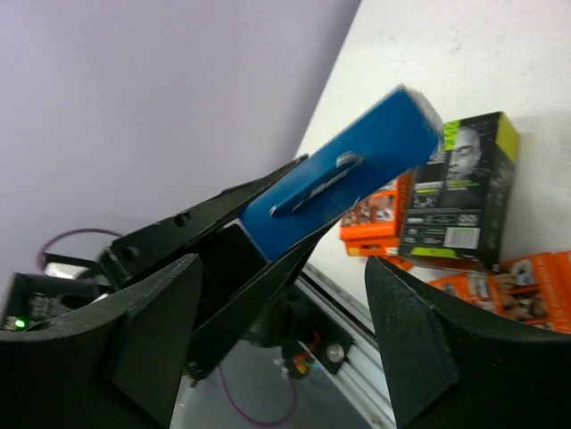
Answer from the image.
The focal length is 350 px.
Q1. Which has the lower depth value, the point at (70,23) or the point at (343,20)?
A1. The point at (70,23)

Q2. How far would I have to move to get from the point at (517,125) to the point at (343,20) in a straight line?
A2. 50.3cm

Q3. Could you tell me how far apart the point at (316,100) and the point at (210,214) really are?
A3. 67.8cm

Q4. The point at (517,125) is how far from the camera?
A4. 43.0cm

Q5. how far the point at (542,180) from the point at (70,23)
A5. 69.5cm

Q6. Let me know whether the point at (316,100) is farther from the camera than 100cm.
A6. No

